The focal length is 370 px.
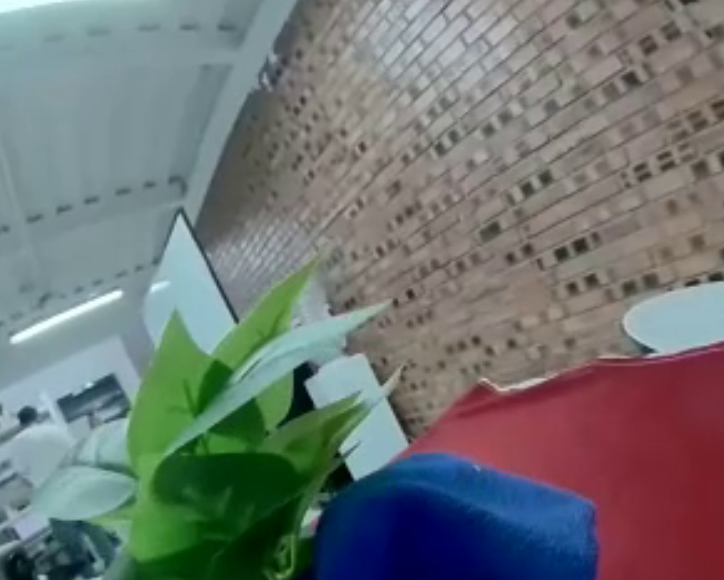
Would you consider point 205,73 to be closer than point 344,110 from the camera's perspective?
No

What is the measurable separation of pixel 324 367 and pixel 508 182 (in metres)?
1.357

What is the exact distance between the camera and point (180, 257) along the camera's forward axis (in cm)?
180.6

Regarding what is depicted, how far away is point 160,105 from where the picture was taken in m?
2.727

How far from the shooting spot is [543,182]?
4.438 ft

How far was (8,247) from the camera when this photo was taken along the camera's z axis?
8.887ft

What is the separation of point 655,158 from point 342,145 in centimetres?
143.0

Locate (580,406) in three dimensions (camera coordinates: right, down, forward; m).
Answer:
(0.243, 0.116, 0.368)

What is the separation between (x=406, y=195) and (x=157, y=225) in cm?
348.4

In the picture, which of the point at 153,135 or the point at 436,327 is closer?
the point at 436,327

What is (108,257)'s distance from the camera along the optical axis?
161.50 inches

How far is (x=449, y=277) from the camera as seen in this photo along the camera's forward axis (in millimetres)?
1770

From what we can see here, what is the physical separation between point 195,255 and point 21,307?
3.805 m

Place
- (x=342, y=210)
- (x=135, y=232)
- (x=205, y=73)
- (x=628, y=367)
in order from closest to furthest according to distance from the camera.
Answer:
(x=628, y=367) → (x=342, y=210) → (x=205, y=73) → (x=135, y=232)

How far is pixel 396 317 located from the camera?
208.3 cm

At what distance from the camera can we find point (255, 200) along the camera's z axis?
2.761 meters

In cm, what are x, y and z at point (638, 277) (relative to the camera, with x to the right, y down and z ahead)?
(94.7, -9.0, 117.4)

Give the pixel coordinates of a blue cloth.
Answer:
(449, 523)
